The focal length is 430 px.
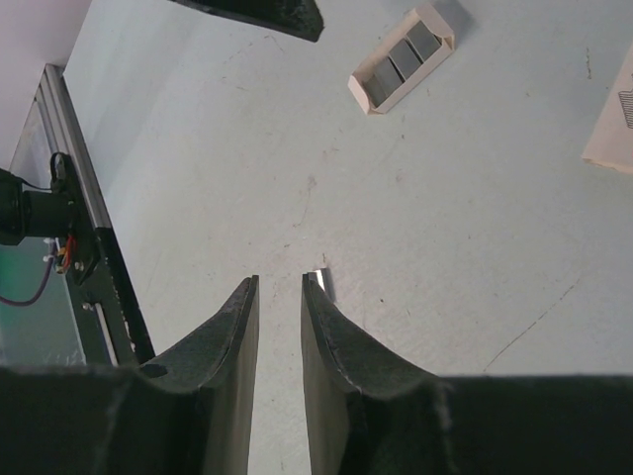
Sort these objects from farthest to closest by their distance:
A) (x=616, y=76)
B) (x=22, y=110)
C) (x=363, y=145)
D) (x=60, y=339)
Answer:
(x=22, y=110) > (x=60, y=339) > (x=363, y=145) > (x=616, y=76)

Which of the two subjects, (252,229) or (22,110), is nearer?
(252,229)

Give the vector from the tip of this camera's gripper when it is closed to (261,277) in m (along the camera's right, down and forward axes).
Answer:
(-0.032, 0.016, 0.197)

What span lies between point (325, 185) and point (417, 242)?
0.268ft

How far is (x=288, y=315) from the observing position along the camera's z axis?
325mm

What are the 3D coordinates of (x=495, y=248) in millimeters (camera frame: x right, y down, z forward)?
(94, 6, 235)

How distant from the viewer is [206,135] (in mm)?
400

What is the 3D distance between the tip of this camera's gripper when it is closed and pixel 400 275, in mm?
136

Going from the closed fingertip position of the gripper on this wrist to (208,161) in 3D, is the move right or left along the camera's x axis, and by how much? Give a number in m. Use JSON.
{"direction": "left", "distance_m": 0.090}

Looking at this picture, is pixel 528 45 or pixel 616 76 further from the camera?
pixel 528 45

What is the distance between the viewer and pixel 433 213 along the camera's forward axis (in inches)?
10.11

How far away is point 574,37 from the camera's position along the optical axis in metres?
0.216

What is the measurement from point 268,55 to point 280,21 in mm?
128

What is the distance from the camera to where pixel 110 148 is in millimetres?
531

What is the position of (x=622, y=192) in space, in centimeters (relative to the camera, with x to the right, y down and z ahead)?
(13.7, -2.0, 20.2)

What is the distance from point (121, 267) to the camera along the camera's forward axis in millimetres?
514

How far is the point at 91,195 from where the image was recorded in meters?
0.548

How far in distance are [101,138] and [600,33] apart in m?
0.544

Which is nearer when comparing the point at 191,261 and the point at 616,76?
the point at 616,76

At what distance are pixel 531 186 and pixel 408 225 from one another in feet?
0.228

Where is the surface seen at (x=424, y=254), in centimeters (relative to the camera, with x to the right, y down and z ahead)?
(6.4, 1.0, 25.9)

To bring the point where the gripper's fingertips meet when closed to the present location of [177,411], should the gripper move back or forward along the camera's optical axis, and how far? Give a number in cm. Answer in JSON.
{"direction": "back", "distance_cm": 10.7}

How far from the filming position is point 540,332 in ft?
0.720

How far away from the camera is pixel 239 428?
85 mm

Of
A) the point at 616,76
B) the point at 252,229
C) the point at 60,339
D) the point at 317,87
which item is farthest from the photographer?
the point at 60,339

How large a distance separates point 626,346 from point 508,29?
167 mm

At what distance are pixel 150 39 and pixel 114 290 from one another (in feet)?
0.983
